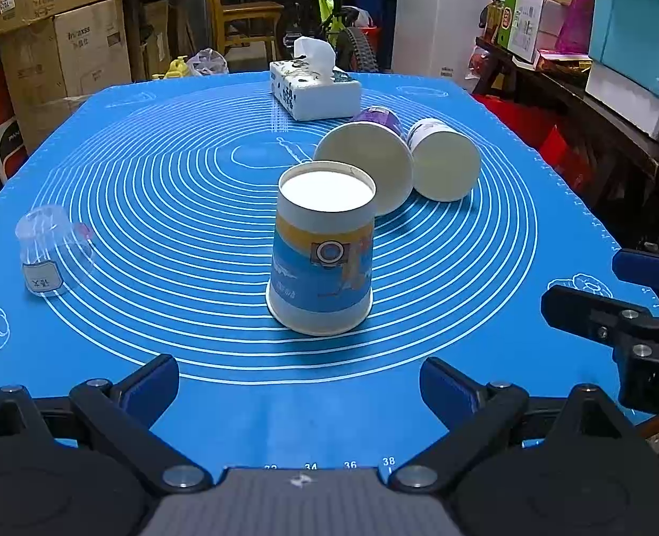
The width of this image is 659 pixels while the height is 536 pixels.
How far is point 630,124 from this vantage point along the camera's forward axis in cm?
63.7

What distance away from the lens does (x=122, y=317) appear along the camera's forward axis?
0.764 ft

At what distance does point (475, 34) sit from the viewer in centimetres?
129.4

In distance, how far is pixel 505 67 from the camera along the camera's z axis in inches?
46.68

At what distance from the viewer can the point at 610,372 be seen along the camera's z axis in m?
0.22

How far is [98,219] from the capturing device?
1.015 ft

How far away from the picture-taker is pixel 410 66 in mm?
1666

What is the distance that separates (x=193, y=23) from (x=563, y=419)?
2.36m

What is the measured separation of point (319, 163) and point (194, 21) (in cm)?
218.2

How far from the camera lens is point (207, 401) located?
19.7cm

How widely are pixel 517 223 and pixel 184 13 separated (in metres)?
2.06

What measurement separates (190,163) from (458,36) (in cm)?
139.4

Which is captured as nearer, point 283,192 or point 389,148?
point 283,192

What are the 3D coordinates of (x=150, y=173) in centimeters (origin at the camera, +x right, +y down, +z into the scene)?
(-18.2, -9.7, 37.0)

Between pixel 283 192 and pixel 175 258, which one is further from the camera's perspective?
pixel 175 258

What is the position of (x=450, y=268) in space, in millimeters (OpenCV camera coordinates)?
(90, 0, 286)

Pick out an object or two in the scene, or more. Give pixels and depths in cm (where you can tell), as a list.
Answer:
- blue mat (194, 258): 27.9 cm
- blue-and-yellow paper cup (320, 258): 20.1 cm
- purple cup (367, 167)
- bicycle (327, 18)
- white cup (443, 156): 32.6 cm
- clear plastic cup (47, 249)
